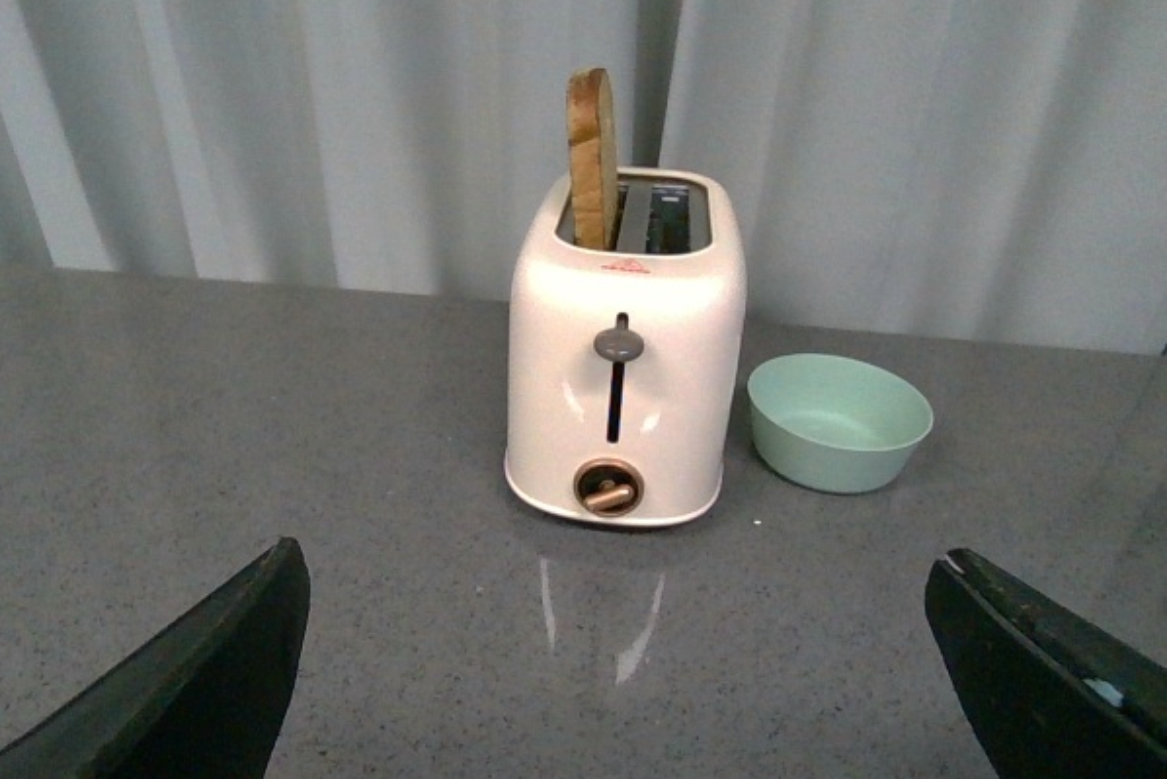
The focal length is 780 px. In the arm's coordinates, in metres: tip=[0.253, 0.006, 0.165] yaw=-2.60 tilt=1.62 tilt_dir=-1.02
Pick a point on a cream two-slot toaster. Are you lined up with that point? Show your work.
Cream two-slot toaster: at (627, 332)
Where the gripper would land if it went straight down: below the picture
Error right in the picture: about 0.033 m
Error up in the picture: about 0.264 m
Picture right, in the arm's axes = (cos(yaw), sin(yaw)) = (cos(-2.60), sin(-2.60)) = (-0.857, -0.516)
Picture up, in the arm's axes = (-sin(yaw), cos(yaw)) = (0.516, -0.857)
Move = error right * picture right + error up * picture up = 0.033 * (-0.857, -0.516) + 0.264 * (0.516, -0.857) = (0.108, -0.243) m
Target = tip + move = (0.253, 0.006) + (0.108, -0.243) = (0.361, -0.237) m
Distance to move = sqrt(0.108^2 + (-0.243)^2) = 0.266 m
Lined up (within 0.02 m)? 0.266 >= 0.02, so no
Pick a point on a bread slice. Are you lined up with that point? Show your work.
Bread slice: at (592, 127)
Where the gripper would land if it went straight down: below the picture
Error right in the picture: about 0.017 m
Error up in the picture: about 0.356 m
Picture right, in the arm's axes = (cos(yaw), sin(yaw)) = (cos(-2.60), sin(-2.60)) = (-0.857, -0.516)
Picture up, in the arm's axes = (-sin(yaw), cos(yaw)) = (0.516, -0.857)
Move = error right * picture right + error up * picture up = 0.017 * (-0.857, -0.516) + 0.356 * (0.516, -0.857) = (0.169, -0.314) m
Target = tip + move = (0.253, 0.006) + (0.169, -0.314) = (0.422, -0.308) m
Distance to move = sqrt(0.169^2 + (-0.314)^2) = 0.357 m
Lined up (within 0.02 m)? 0.357 >= 0.02, so no
